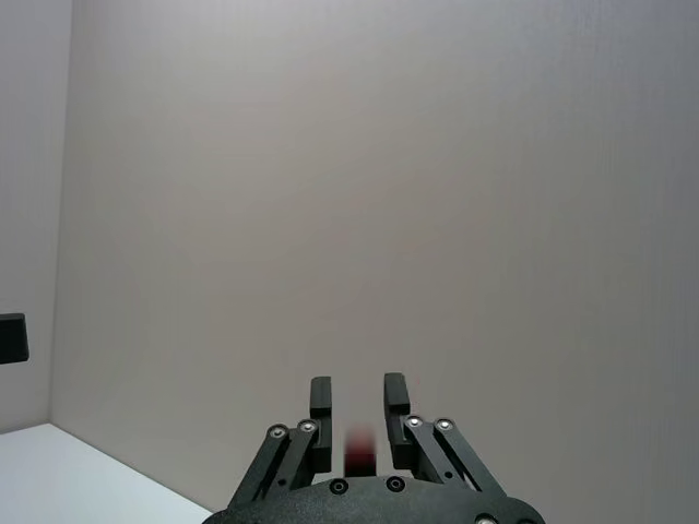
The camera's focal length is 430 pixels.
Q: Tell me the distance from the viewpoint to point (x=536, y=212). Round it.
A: 33 centimeters
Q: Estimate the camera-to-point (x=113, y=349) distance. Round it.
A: 65 centimeters
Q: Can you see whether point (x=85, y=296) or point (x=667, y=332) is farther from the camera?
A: point (x=85, y=296)
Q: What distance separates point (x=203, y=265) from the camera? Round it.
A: 54 centimeters
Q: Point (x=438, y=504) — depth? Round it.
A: 10 centimeters
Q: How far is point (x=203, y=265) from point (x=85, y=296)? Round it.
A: 31 centimeters
